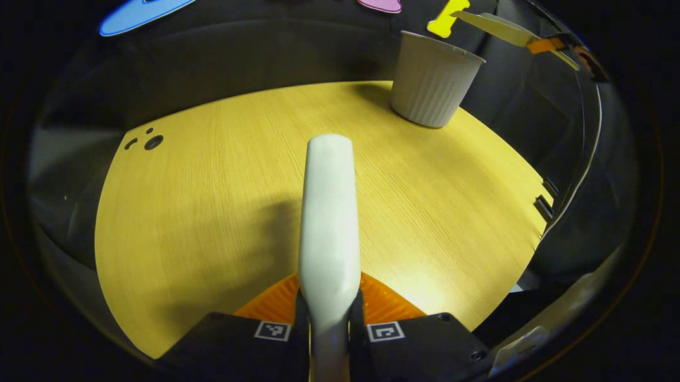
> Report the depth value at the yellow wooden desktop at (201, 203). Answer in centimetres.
From the lens, the yellow wooden desktop at (201, 203) is about 24 centimetres away.
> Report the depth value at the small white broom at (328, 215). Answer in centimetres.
The camera sees the small white broom at (328, 215) at a depth of 12 centimetres.
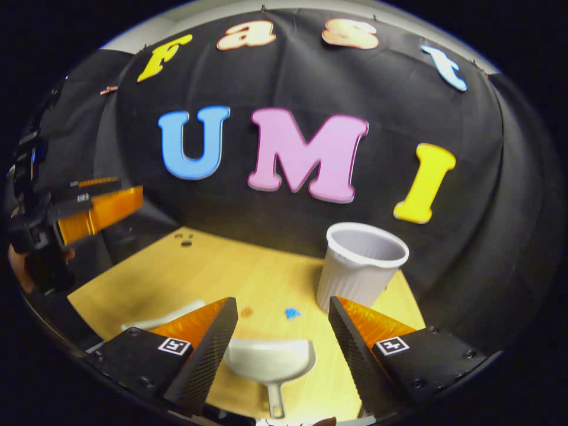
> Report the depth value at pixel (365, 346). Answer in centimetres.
From the lens, pixel (365, 346) is about 7 centimetres away.
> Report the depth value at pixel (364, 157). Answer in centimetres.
The camera sees pixel (364, 157) at a depth of 48 centimetres.
